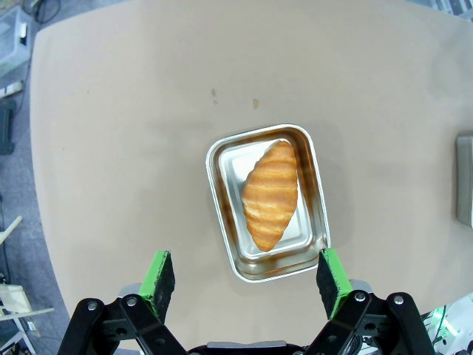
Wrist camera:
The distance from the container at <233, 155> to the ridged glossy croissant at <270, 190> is 7 centimeters.
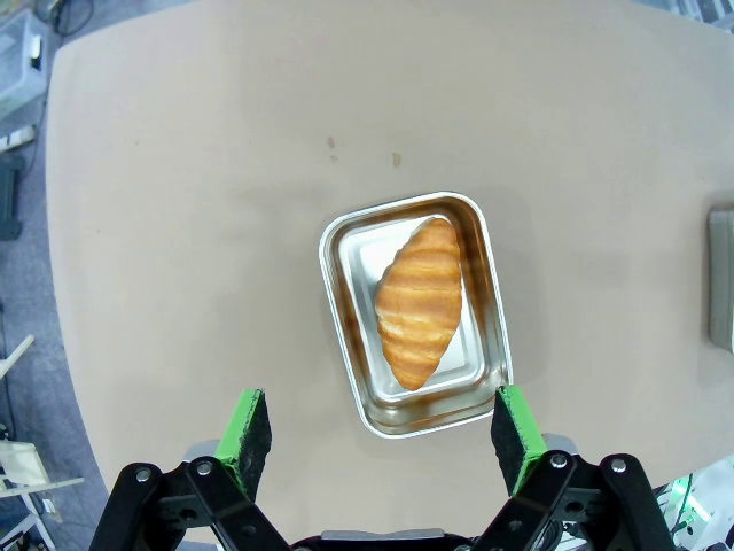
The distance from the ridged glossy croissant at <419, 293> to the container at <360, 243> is 7 centimeters.
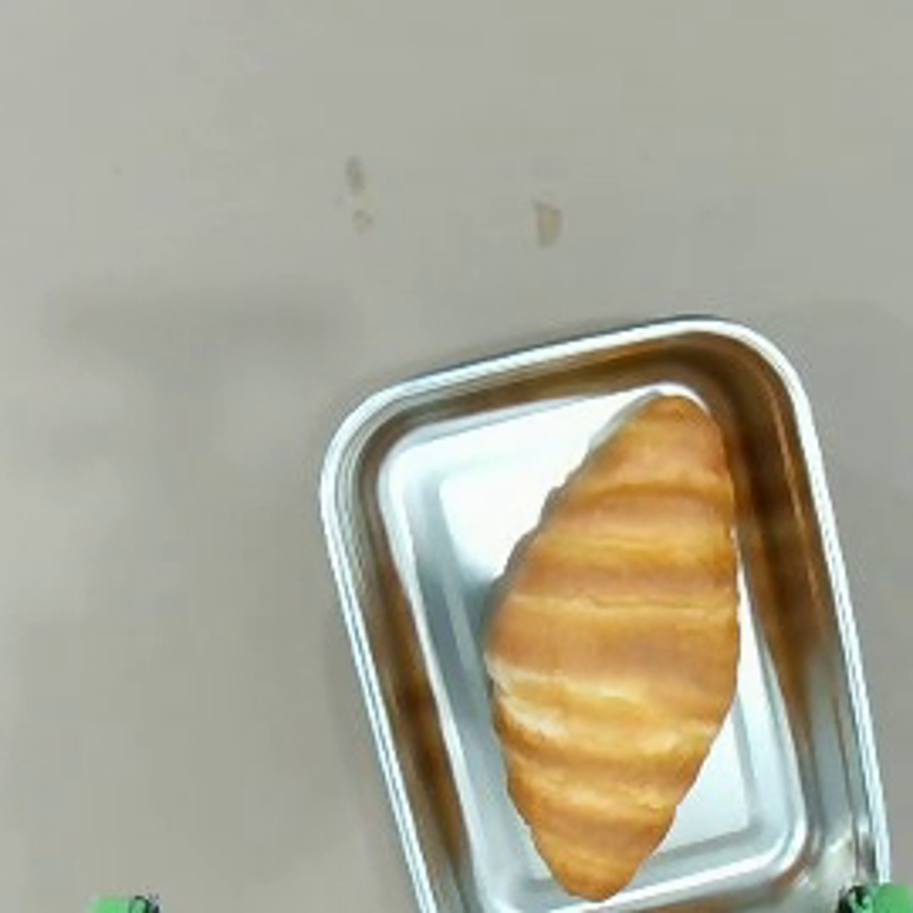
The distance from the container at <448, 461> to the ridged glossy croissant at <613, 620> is 7 centimeters.
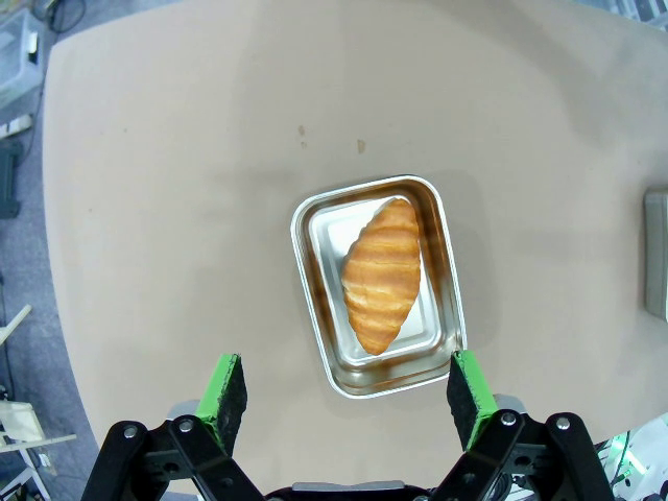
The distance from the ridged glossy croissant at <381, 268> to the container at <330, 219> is 7 centimeters.
